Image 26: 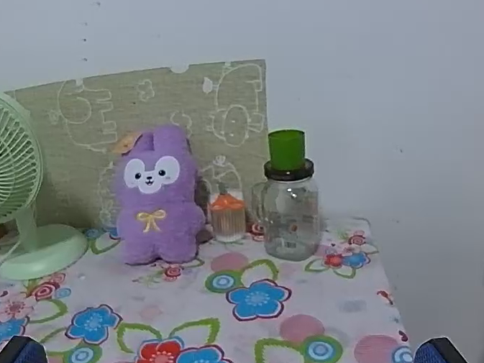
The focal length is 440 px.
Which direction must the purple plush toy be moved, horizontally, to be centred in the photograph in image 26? right
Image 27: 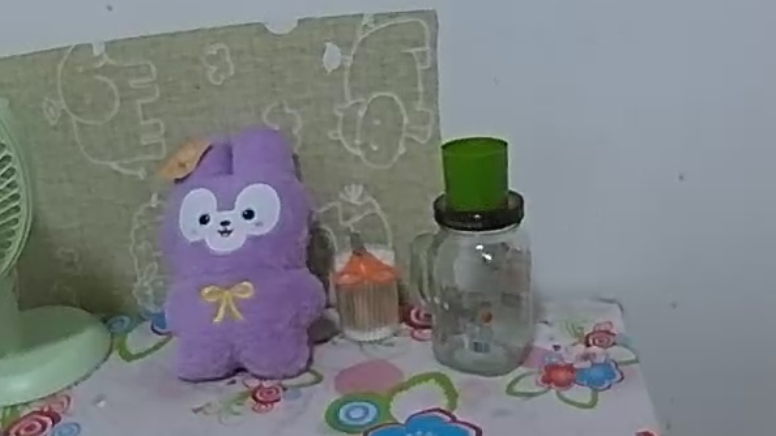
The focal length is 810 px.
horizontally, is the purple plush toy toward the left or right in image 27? left
